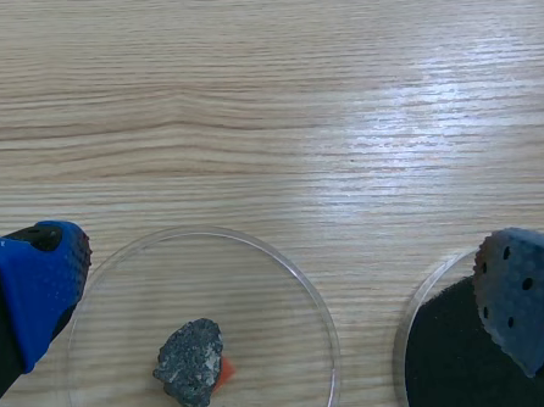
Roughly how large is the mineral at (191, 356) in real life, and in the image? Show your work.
True size ~ 2.7 cm
Endpoints: (175, 400), (206, 319)
Size in pixels = sqrt((206 - 175)**2 + (400 - 319)**2) = 87 px
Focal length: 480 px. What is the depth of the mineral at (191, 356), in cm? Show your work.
Distance from the camera = focal length * true size / size in pixels = 480 * 2.7 / 87 = 14.9 cm
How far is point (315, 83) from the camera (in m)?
0.176
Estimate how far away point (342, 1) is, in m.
0.181
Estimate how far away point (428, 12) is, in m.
0.178
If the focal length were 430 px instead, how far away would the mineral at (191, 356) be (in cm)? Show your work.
Distance from the camera = focal length * true size / size in pixels = 430 * 2.7 / 87 = 13.3 cm
